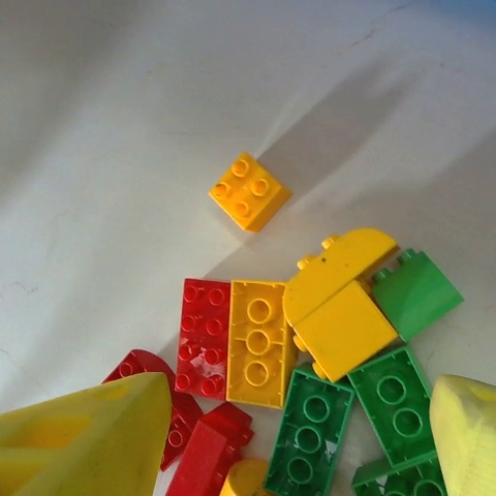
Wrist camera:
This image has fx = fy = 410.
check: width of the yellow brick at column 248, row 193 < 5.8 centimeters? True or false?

true

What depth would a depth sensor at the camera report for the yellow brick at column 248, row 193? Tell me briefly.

Around 21.8 centimeters.

